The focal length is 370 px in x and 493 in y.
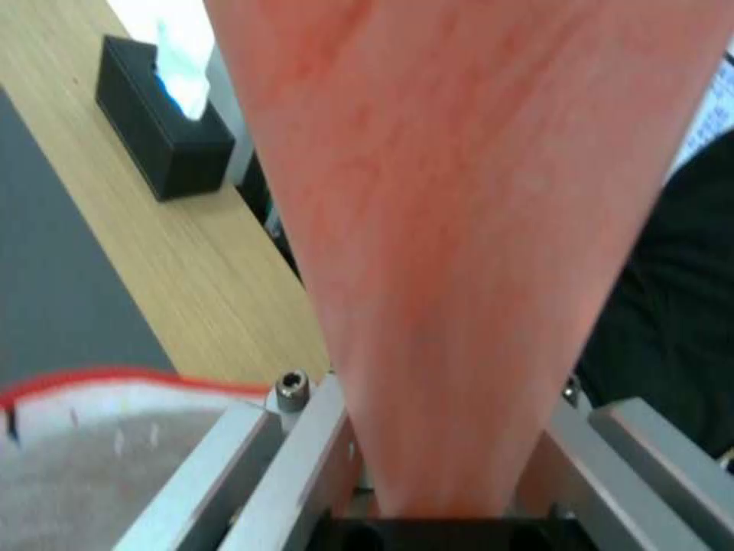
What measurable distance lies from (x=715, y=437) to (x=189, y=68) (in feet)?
2.943

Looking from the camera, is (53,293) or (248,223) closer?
(53,293)

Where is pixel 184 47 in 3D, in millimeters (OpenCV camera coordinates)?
(-267, -253, 557)

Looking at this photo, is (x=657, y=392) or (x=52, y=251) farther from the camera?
(x=657, y=392)

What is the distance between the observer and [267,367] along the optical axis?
1.855 feet

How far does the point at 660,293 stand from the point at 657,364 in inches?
3.34

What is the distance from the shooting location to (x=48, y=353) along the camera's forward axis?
0.412 meters

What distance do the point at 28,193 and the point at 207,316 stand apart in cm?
23.9

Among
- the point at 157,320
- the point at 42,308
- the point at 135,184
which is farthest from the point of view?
the point at 135,184

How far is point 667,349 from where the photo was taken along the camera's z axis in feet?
1.926

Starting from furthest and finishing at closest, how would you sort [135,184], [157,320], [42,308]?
[135,184] → [157,320] → [42,308]

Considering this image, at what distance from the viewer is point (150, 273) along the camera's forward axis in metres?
0.522

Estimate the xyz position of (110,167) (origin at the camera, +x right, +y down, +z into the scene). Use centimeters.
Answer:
(-37.9, -12.1, 56.1)

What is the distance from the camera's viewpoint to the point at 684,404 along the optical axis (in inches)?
22.69

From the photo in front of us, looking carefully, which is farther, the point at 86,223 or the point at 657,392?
the point at 657,392

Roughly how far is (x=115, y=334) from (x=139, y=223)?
0.142 m

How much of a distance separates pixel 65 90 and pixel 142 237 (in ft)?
0.733

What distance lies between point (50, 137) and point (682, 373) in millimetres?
961

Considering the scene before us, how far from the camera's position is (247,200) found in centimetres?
77.9

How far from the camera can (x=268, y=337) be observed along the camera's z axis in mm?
590

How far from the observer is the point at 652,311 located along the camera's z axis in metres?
0.605

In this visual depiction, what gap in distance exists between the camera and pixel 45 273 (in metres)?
0.446

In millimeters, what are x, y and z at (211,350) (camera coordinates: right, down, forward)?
(-214, 77, 525)
